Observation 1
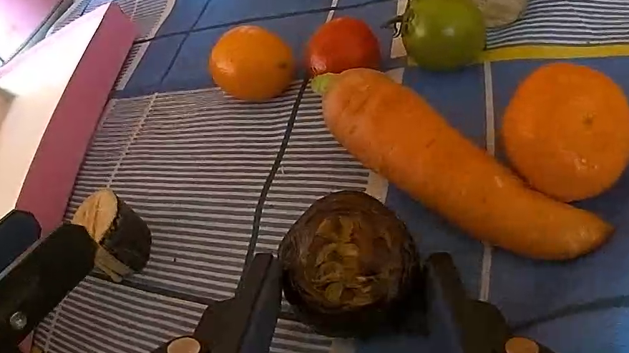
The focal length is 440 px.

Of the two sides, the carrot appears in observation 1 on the right.
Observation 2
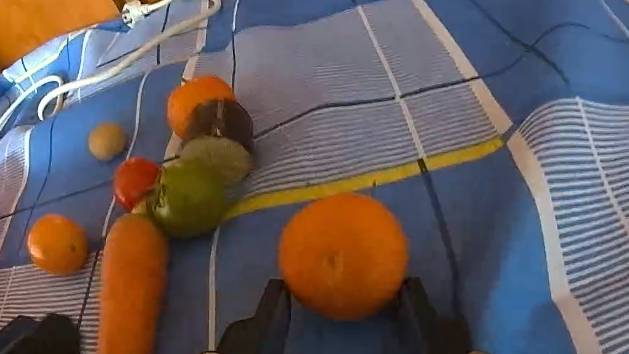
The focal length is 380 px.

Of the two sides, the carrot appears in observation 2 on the left.
